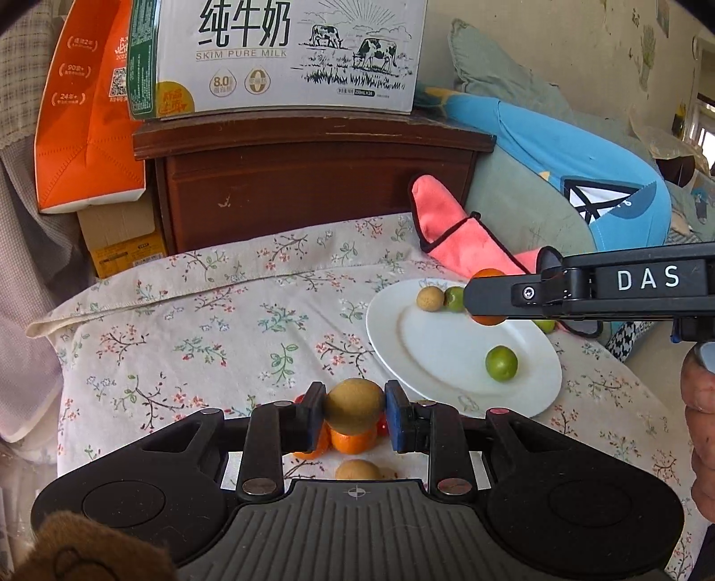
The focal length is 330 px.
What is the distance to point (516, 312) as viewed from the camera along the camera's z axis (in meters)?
0.128

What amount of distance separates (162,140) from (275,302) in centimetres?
20.7

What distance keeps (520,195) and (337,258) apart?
289 mm

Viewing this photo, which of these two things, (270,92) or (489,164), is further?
(489,164)

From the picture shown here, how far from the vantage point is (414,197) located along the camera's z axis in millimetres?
433

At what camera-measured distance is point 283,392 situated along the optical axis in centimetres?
25.4

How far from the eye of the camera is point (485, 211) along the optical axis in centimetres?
50.5

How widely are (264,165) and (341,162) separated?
9.5 centimetres

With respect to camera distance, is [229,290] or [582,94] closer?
[229,290]

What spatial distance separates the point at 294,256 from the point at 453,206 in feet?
0.765

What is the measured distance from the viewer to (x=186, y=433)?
0.083 meters

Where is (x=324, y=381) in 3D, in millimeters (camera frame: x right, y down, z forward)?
(-28, 59, 267)

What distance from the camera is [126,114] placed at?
0.303m

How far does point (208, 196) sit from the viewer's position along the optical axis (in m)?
0.328

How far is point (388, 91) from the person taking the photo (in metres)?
0.389

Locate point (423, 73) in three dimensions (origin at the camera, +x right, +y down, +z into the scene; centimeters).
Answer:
(15.0, -54.2, 62.0)

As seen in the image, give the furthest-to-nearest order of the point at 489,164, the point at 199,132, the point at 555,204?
the point at 489,164
the point at 555,204
the point at 199,132

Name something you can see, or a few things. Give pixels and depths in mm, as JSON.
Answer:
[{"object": "dark wooden cabinet", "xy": [313, 188], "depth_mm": 383}, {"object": "milk carton box", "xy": [286, 54], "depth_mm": 301}, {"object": "plate", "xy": [429, 353], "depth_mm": 296}, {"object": "brown round fruit", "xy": [354, 405], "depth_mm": 133}]
